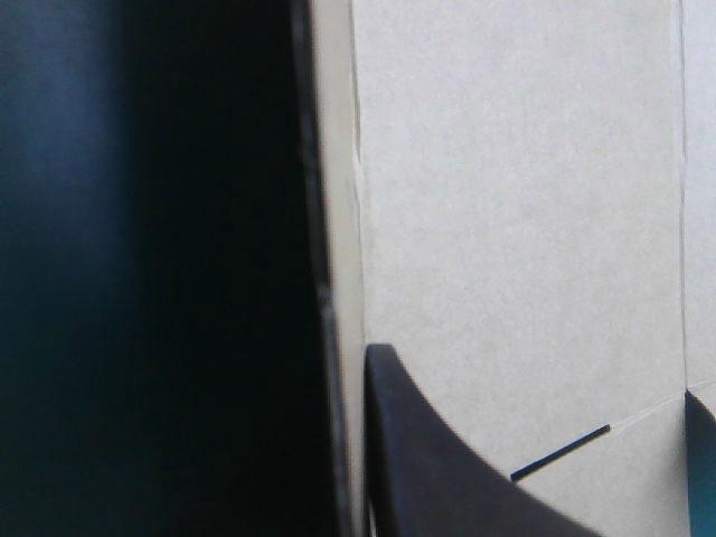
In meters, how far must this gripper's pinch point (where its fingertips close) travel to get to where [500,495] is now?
0.06

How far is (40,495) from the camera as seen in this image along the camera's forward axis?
5.45 inches

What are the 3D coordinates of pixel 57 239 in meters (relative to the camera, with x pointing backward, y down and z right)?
(-0.134, 0.000, -0.071)

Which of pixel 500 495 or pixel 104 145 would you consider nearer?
pixel 500 495

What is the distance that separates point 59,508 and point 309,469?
0.339ft

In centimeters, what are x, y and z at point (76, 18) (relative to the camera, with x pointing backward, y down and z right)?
(-13.1, -5.2, -6.5)

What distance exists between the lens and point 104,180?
0.14m

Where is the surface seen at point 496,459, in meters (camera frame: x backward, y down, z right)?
(-0.206, 0.081, 0.052)

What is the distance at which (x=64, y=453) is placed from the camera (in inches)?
5.50

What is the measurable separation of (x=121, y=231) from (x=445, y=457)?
0.10 metres

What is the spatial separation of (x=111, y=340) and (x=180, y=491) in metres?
0.05

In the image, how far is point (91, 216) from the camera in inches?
5.39

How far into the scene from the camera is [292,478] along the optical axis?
7.0 cm

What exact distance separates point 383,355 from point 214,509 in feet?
0.17

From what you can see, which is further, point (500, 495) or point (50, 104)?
point (50, 104)

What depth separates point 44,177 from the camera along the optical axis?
132 mm

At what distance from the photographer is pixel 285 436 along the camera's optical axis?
8.1 cm

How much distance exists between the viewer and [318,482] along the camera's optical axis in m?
0.07

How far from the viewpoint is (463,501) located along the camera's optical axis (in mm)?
64

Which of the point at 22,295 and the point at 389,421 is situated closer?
the point at 389,421

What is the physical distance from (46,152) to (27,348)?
0.05 metres

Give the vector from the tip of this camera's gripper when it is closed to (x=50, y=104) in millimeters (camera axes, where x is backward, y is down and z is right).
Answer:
(-11, -63, -72)
